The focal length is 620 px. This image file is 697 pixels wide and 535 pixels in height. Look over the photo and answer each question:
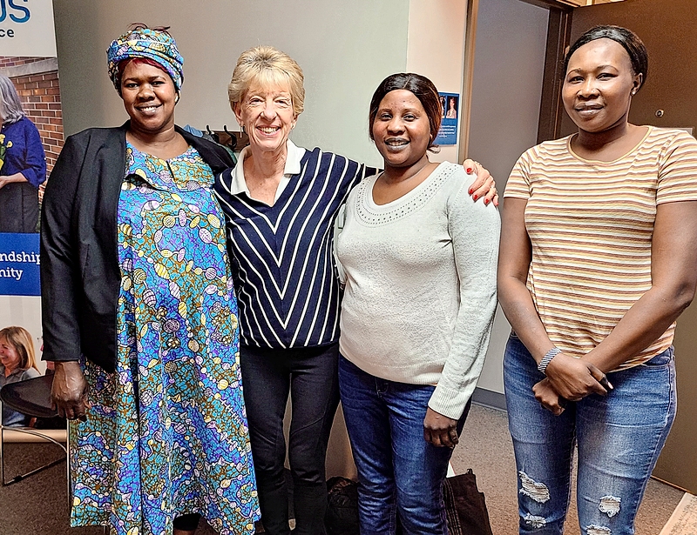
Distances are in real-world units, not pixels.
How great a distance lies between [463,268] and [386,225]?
0.21 metres

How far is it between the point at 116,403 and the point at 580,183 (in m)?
1.29

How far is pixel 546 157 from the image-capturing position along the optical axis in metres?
1.38

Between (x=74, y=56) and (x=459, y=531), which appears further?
(x=74, y=56)

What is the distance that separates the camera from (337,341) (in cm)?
167

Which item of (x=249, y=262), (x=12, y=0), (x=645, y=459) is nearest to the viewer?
(x=645, y=459)

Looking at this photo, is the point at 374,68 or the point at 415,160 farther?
the point at 374,68

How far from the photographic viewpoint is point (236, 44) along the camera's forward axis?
2.45 meters

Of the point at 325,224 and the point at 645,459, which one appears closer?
the point at 645,459

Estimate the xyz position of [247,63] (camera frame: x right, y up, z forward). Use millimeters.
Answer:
(-261, 532, 1606)

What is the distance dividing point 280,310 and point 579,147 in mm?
821

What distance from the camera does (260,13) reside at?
2348 millimetres

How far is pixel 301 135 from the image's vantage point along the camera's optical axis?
92.4 inches

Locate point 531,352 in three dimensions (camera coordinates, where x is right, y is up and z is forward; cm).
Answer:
(39, -18, 134)

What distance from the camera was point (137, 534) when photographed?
5.64 feet

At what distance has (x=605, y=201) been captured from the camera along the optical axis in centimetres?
124

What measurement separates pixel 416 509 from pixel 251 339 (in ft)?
1.96

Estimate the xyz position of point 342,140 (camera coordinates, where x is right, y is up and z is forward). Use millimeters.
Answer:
(-20, 460, 2236)

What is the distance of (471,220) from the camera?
1382 mm

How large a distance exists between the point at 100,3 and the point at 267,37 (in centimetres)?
109

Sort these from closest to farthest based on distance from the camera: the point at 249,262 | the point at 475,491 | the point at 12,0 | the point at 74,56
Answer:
the point at 249,262, the point at 475,491, the point at 12,0, the point at 74,56

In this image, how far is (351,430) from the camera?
1.62 m

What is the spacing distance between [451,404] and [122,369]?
86 cm
